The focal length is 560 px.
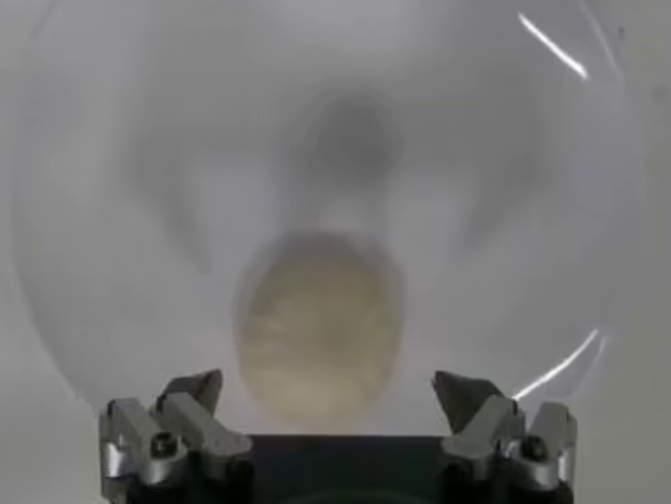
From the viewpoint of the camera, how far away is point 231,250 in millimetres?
284

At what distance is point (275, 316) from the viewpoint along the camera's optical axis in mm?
288

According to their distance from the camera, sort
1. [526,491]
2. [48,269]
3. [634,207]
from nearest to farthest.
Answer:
1. [526,491]
2. [48,269]
3. [634,207]

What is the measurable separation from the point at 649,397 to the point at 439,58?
8.72 inches

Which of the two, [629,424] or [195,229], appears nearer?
[195,229]

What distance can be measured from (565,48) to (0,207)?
30.3 cm

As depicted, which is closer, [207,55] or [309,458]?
[309,458]

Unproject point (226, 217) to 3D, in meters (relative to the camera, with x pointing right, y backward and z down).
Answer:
(-0.056, -0.283, -0.017)

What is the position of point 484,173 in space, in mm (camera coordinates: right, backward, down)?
(78, -302, -42)

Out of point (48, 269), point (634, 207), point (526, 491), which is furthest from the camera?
point (634, 207)

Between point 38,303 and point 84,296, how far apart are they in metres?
0.023

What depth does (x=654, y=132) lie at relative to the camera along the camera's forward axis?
1.042ft

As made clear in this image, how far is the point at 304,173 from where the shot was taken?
0.946 ft

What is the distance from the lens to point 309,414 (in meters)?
0.294

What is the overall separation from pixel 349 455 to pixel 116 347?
0.547 ft

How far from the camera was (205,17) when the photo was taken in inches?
10.86

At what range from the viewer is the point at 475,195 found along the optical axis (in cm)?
30.2

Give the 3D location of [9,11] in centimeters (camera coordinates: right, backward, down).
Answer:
(-16.3, -26.7, -12.0)

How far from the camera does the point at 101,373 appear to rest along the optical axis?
27.6 cm

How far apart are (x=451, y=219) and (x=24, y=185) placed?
0.219 meters

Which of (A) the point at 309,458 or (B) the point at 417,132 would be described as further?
(B) the point at 417,132

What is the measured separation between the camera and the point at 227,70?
0.917 feet

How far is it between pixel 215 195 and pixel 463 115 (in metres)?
0.136
